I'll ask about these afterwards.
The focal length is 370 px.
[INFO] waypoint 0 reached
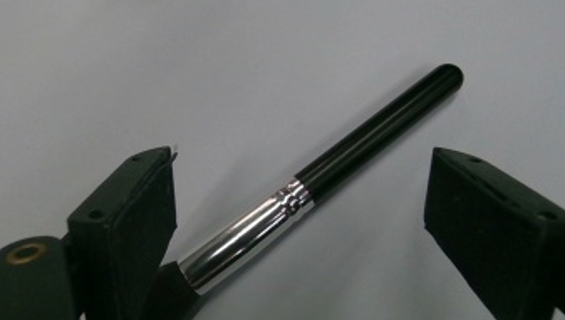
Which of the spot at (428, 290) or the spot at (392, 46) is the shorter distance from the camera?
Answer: The spot at (428, 290).
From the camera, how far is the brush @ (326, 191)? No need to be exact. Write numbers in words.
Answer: Twelve centimetres.
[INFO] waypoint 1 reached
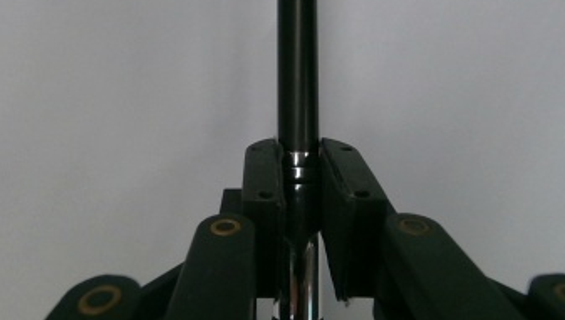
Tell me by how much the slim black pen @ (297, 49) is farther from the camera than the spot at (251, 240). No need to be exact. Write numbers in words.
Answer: Two centimetres.
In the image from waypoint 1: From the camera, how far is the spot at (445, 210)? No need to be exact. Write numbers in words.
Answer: Thirteen centimetres.
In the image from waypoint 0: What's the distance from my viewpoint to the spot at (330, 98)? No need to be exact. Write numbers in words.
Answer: Fourteen centimetres.
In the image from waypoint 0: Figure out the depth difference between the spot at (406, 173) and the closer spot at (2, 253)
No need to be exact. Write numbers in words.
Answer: Seven centimetres.
